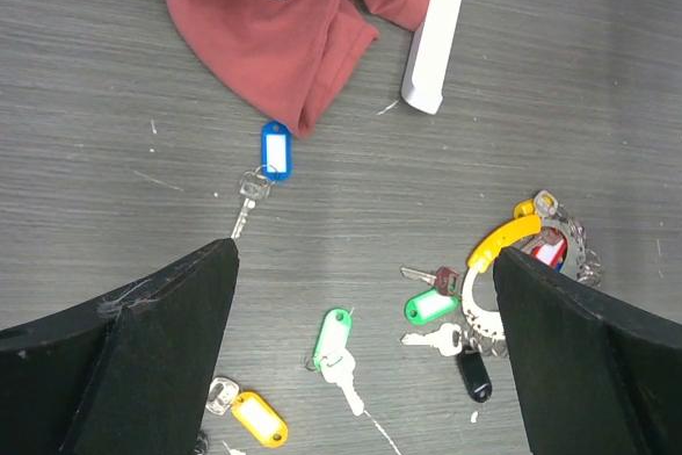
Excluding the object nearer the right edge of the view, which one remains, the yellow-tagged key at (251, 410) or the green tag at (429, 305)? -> the yellow-tagged key
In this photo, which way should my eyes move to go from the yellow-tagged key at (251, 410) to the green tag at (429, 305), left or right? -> right
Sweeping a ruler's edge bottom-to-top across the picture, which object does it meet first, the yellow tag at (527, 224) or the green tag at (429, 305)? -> the green tag
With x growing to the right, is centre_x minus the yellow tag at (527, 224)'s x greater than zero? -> no
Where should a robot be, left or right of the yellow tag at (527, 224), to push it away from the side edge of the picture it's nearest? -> right
